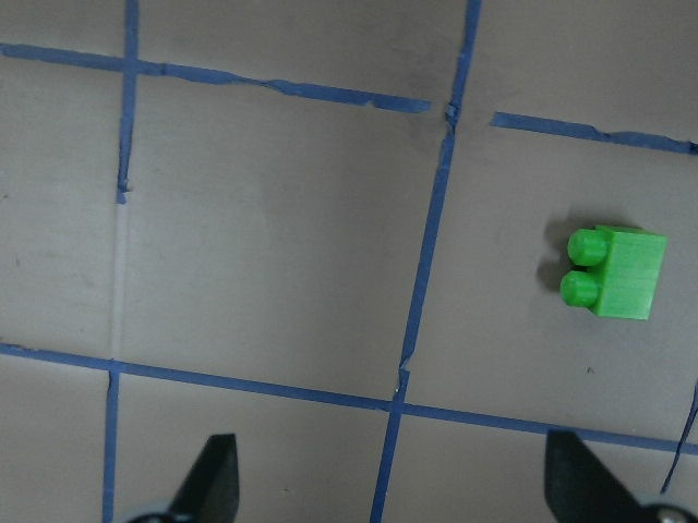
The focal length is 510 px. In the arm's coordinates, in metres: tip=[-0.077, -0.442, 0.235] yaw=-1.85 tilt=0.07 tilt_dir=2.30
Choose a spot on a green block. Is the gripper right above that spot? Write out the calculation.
Green block: pixel (622, 258)
Where the gripper would land: (377, 283)
Error right in the picture ~ 0.170 m
Error up in the picture ~ 0.024 m
Picture right, in the arm's axes = (cos(yaw), sin(yaw)) = (cos(-1.85), sin(-1.85)) = (-0.276, -0.961)
Picture up, in the arm's axes = (-sin(yaw), cos(yaw)) = (0.961, -0.276)
Move = error right * picture right + error up * picture up = 0.170 * (-0.276, -0.961) + 0.024 * (0.961, -0.276) = (-0.024, -0.170) m
Goal = tip + move = (-0.077, -0.442) + (-0.024, -0.170) = (-0.101, -0.612) m
Length of the move = sqrt((-0.024)**2 + (-0.170)**2) = 0.172 m
Lined up (within 0.02 m)? 0.172 >= 0.02, so no
